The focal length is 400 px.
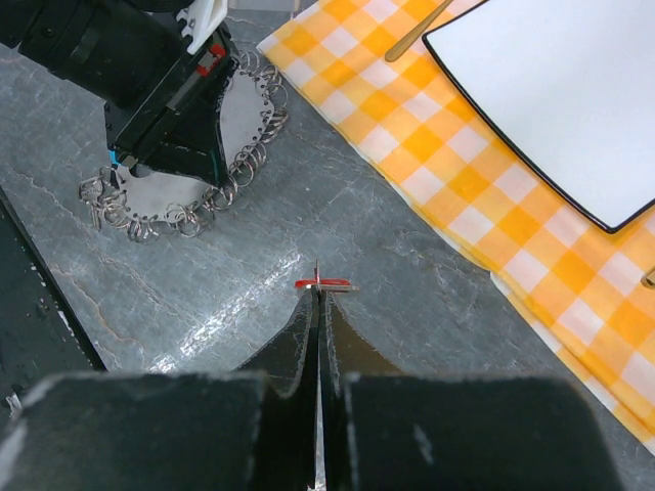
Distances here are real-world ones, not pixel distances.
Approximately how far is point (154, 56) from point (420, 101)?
21.2cm

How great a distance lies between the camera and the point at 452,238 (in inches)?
11.93

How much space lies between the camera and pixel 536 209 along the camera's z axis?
0.304 m

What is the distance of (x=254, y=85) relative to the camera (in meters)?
0.368

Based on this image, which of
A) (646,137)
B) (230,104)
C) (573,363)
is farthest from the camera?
(230,104)

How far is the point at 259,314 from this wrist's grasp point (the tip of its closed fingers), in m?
0.176

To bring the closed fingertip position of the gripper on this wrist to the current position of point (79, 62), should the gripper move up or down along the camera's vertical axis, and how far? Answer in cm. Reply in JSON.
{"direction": "up", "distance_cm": 11.7}

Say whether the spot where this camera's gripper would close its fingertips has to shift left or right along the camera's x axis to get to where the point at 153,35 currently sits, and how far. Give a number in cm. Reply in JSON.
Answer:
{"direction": "left", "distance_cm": 9.4}

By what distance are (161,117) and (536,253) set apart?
273mm

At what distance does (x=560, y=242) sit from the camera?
0.295 m

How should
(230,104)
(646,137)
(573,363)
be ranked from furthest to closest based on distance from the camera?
1. (230,104)
2. (646,137)
3. (573,363)

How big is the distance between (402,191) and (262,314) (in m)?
0.148

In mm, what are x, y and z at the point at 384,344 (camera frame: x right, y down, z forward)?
(44, 73, 299)

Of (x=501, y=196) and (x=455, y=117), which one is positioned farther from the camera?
(x=455, y=117)

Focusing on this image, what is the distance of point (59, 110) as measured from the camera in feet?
1.271

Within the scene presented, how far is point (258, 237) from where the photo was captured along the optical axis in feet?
1.086

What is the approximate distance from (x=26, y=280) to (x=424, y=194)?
0.346m

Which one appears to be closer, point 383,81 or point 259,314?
point 259,314

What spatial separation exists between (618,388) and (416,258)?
0.158 metres

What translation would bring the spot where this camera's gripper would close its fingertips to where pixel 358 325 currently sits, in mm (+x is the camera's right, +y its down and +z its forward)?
(27, 40, 156)

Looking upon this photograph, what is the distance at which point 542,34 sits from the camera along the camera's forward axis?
0.331 m

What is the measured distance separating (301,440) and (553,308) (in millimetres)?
279

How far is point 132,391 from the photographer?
0.033 m

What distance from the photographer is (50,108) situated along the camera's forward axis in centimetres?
38.9

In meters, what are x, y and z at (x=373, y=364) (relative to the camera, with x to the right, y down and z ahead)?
(0.010, 0.024, 0.083)

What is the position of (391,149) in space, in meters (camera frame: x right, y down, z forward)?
(0.054, -0.079, 0.328)
